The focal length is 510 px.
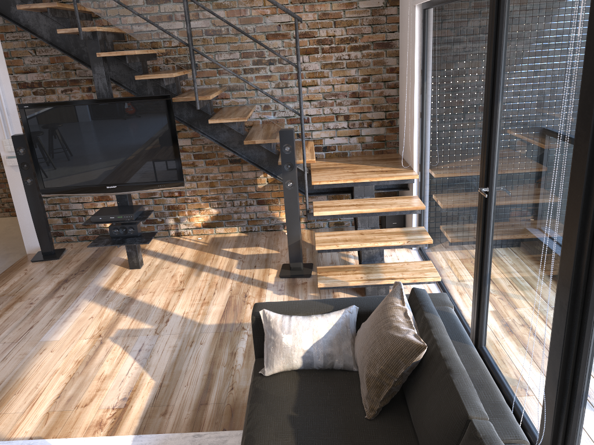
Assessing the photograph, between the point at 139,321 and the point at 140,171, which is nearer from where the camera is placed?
the point at 139,321

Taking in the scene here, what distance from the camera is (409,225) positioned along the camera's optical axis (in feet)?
15.5

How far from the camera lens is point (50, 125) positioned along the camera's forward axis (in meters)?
4.06

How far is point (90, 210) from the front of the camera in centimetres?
530

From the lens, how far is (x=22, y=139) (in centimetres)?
466

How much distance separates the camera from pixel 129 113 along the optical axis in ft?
13.2

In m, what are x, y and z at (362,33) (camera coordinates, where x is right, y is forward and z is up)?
(0.60, 4.70, 1.80)

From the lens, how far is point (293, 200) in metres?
4.11

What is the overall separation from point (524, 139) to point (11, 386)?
10.3 feet

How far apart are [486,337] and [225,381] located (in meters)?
1.54

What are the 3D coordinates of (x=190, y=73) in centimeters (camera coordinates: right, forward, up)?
(-100, 483, 147)

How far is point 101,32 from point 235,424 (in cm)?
317

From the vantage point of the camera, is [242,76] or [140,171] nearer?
[242,76]

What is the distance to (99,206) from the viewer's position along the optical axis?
529 cm

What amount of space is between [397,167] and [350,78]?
998mm

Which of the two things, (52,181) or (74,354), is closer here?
(74,354)

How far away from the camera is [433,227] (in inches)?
162

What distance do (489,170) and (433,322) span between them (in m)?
1.02

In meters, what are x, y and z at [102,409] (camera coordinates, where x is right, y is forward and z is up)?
(-1.06, 2.82, -0.98)

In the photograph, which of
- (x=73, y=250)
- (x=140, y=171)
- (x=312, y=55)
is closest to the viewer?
(x=140, y=171)

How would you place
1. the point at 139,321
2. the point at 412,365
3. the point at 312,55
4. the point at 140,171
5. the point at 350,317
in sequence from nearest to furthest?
1. the point at 412,365
2. the point at 350,317
3. the point at 139,321
4. the point at 140,171
5. the point at 312,55

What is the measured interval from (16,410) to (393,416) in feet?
6.93

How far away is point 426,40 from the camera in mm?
3987
